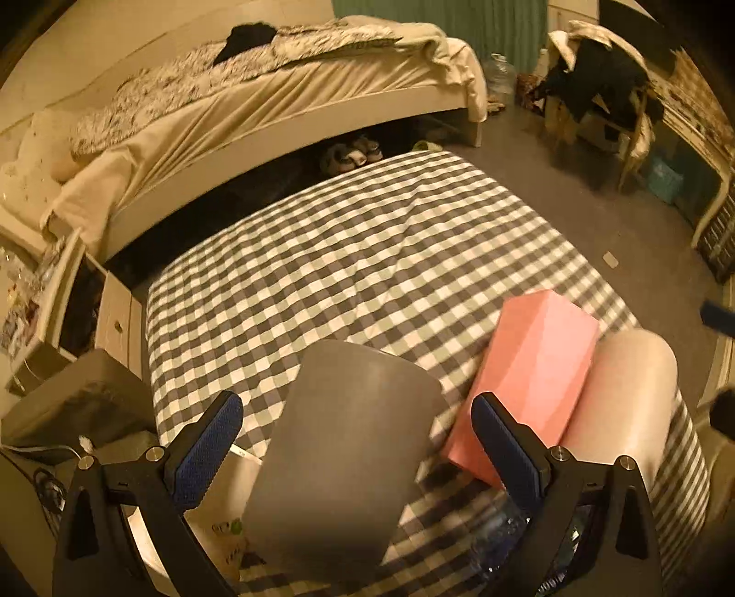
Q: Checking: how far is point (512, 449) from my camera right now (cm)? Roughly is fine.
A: approx. 7 centimetres
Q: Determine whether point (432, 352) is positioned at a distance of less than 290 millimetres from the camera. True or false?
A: true
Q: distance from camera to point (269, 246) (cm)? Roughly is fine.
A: approx. 24 centimetres
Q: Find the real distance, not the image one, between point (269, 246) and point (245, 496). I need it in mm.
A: approx. 203 millimetres
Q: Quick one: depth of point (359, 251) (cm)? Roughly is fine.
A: approx. 23 centimetres
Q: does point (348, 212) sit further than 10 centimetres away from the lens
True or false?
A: true
